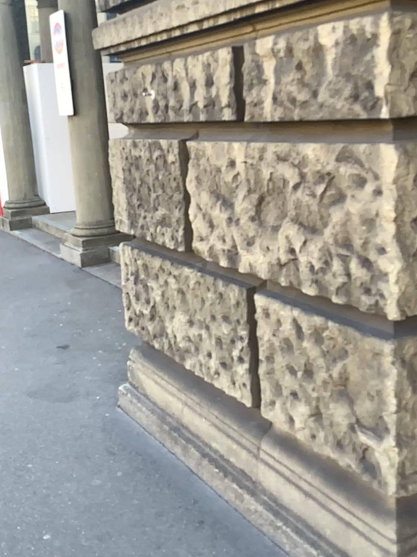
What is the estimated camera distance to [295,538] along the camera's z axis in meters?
2.25

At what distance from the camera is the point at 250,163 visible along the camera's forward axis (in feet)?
7.17

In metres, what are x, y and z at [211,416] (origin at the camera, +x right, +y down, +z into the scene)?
(0.01, 0.56, 2.77)

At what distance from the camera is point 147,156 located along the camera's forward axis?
9.36 ft

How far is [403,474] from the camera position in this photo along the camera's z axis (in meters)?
1.87

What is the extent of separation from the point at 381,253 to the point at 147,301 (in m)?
1.57

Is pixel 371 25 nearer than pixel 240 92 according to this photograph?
Yes

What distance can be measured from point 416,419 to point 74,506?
144 cm

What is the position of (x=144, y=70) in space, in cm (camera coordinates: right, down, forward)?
(-27, -87, 277)

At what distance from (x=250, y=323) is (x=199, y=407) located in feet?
2.20

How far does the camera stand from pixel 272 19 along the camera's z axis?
6.72ft

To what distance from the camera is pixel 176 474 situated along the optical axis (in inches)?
111

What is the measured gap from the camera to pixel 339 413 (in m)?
2.01

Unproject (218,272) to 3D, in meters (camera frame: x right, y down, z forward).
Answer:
(0.04, -0.02, 2.50)

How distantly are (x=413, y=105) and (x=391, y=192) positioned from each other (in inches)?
8.7

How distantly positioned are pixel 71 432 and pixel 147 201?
118cm

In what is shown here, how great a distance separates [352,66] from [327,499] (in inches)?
51.9

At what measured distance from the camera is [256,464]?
249 centimetres

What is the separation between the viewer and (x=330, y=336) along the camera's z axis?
6.50ft
